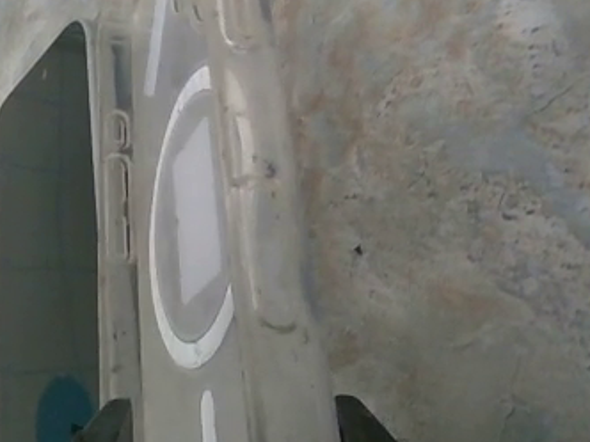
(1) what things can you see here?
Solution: a dark glossy panel, a clear plastic item with a white ring, black gripper tips and a mottled stone-like surface.
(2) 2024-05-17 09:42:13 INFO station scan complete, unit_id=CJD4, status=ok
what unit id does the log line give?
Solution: the unit id is CJD4.
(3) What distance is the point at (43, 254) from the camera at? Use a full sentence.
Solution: The point at (43, 254) has a depth from the camera of 7.3 inches.
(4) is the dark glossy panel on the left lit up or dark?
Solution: it's dark, with just some faint reflections on it.
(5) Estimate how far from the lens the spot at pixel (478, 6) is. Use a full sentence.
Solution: From where the picture was taken, the spot at pixel (478, 6) is about 4.1 inches away.
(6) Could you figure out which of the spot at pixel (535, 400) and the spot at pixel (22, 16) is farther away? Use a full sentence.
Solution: When the spot at pixel (535, 400) and the spot at pixel (22, 16) are compared by camera distance, the farther is the spot at pixel (22, 16).
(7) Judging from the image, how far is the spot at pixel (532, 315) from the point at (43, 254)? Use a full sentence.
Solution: The 3D distance between the spot at pixel (532, 315) and the point at (43, 254) comes to 5.3 inches.
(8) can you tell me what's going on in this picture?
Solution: it's a close-up of a clear plastic item with a white ring on it, next to a dark glossy panel, on a mottled stone-like surface.
